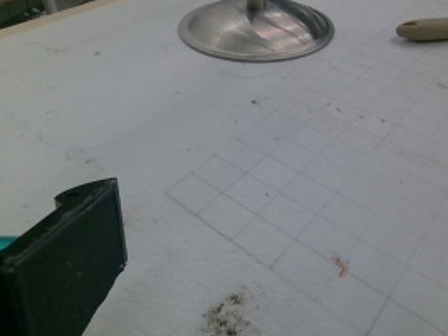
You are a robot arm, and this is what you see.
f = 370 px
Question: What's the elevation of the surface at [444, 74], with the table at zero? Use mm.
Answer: 0

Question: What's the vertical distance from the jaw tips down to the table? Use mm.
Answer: 61

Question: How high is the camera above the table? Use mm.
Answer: 145

